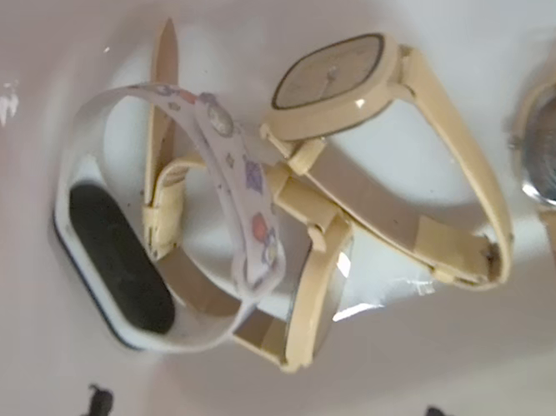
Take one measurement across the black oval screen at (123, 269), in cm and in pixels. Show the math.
True size: about 4.5 cm
Endpoints: (73, 187), (162, 333)
Size in the image = sqrt((162 - 73)^2 + (333 - 187)^2) = 171 px
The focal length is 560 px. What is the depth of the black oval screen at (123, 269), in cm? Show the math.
Distance from the camera = focal length * true size / size in the image = 560 * 4.5 / 171 = 14.7 cm
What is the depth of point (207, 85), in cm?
15.9
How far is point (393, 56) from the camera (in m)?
0.130
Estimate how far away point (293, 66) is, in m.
0.150
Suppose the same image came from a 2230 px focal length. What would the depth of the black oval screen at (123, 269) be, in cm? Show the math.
Distance from the camera = focal length * true size / size in the image = 2230 * 4.5 / 171 = 58.7 cm
